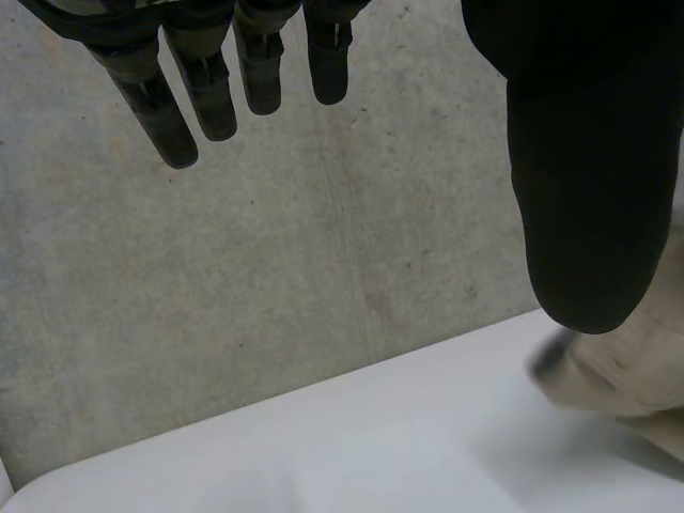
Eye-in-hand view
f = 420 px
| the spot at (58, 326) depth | 60 cm. |
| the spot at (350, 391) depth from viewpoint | 66 cm. |
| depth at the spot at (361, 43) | 68 cm. |
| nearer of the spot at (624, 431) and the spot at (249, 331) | The spot at (624, 431). |
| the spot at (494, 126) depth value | 76 cm. |
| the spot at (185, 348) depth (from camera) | 65 cm. |
